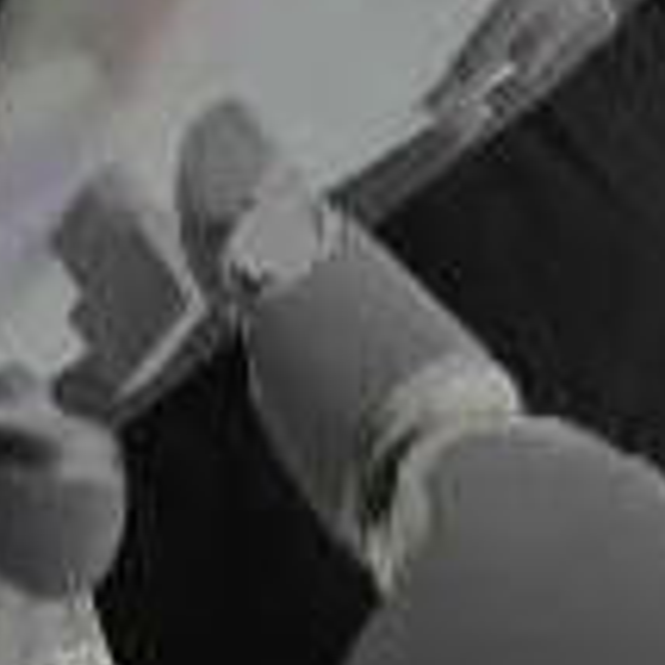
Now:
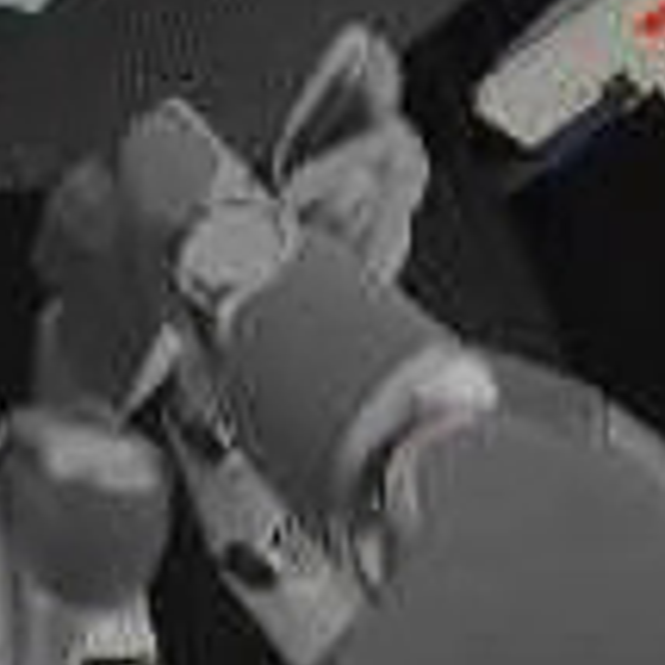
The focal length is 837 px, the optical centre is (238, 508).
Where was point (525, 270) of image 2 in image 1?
out of view
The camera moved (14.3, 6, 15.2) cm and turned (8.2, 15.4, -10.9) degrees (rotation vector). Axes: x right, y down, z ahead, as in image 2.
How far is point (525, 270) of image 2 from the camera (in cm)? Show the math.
Match in image 1: out of view, so can't triangulate
Depth ≈ 247.6 cm
